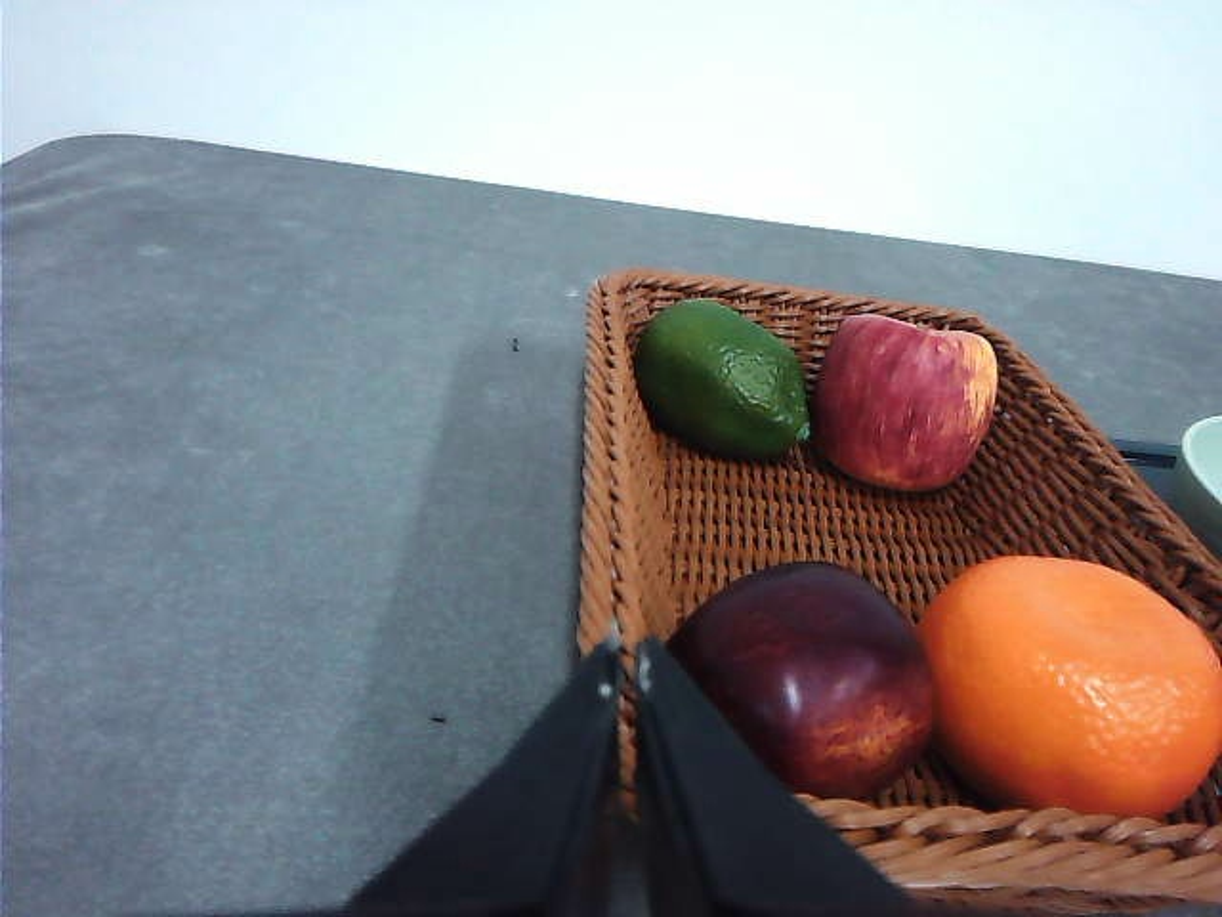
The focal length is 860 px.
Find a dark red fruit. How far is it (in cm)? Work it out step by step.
Location: (812, 673)
Edge pixels: (741, 579), (902, 770)
Span in pixels = √((902 - 741)² + (770 - 579)²) = 250 px
Real span ≈ 5.9 cm
Depth = focal length · real span / span in pixels = 860 · 5.9 / 250 = 20.3 cm
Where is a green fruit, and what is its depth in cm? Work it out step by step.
Location: (724, 379)
Edge pixels: (641, 334), (808, 437)
Span in pixels = √((808 - 641)² + (437 - 334)²) = 196 px
Real span ≈ 8.4 cm
Depth = focal length · real span / span in pixels = 860 · 8.4 / 196 = 36.9 cm
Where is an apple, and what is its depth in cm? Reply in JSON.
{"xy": [907, 400], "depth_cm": 33.5}
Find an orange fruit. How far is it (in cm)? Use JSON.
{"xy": [1070, 681], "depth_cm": 21.2}
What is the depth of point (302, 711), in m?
0.251
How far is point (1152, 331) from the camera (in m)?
0.639
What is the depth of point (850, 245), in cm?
71.1
